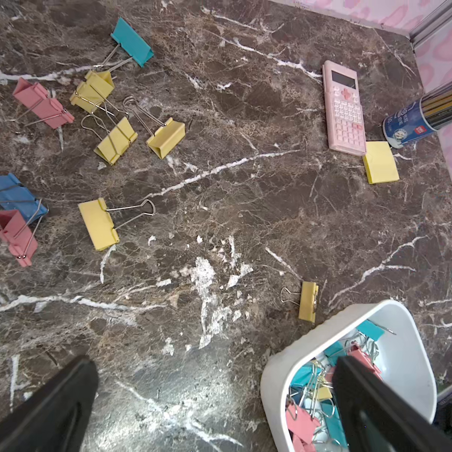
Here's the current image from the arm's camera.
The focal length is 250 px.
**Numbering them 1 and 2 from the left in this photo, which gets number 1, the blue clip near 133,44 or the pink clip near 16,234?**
the pink clip

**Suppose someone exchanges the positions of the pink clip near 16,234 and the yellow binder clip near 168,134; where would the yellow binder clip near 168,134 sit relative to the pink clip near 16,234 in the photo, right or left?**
left

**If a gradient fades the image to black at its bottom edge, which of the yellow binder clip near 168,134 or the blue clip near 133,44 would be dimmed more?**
the yellow binder clip

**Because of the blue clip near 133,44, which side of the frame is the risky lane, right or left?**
left

